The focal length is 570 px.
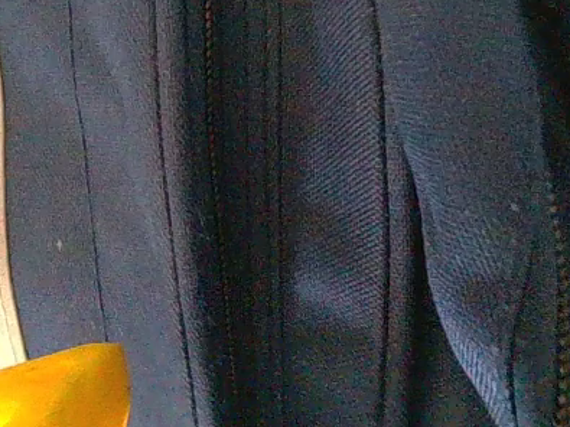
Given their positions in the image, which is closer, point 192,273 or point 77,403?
point 77,403

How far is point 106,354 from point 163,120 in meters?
0.041

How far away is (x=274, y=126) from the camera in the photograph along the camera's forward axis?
0.330 feet

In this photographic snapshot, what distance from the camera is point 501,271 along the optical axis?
0.243 feet

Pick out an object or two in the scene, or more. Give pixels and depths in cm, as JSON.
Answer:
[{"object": "bag", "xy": [321, 186], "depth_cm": 9.8}, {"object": "zipper", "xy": [562, 403], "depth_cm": 7.0}]

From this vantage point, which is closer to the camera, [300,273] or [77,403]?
[77,403]

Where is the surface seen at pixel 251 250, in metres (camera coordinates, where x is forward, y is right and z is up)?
(0.105, -0.006, -0.007)

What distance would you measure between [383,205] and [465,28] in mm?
30

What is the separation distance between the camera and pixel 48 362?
86 millimetres

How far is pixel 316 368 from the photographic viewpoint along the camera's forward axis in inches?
4.04

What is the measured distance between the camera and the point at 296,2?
0.097m

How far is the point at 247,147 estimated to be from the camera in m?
0.103

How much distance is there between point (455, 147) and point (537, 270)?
19mm

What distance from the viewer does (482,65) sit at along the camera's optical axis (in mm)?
78

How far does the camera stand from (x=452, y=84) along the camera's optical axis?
7.9cm

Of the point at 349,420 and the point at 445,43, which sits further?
the point at 349,420

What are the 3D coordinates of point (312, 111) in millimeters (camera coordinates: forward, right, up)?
(98, 5, 18)

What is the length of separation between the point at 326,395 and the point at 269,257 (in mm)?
26
